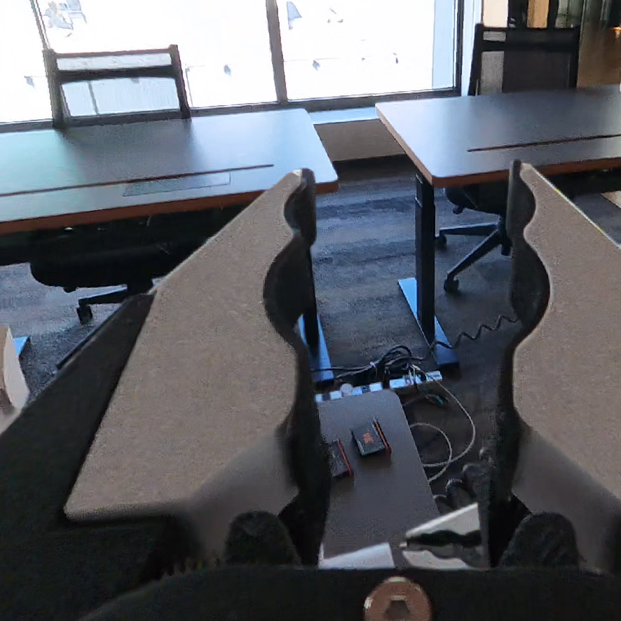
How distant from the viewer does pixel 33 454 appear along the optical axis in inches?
3.13

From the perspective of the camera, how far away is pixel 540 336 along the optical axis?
0.081 meters

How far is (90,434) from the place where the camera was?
0.080 meters

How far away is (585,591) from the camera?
0.172ft

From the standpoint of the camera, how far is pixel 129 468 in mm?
76

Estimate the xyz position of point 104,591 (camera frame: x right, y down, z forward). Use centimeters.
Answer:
(-1.9, 2.6, 6.5)

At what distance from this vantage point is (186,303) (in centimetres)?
9.7

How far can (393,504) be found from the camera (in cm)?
73.6

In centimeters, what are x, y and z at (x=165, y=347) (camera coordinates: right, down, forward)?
(-2.0, 0.4, 9.0)

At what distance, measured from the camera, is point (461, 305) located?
7.269 feet

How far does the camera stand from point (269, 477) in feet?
0.251
